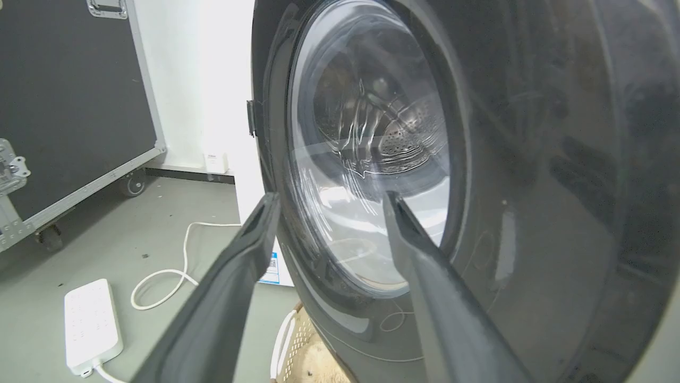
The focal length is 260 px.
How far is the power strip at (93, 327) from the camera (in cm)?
54.5
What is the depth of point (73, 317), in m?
0.57
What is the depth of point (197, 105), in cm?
105.0
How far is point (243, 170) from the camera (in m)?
0.52
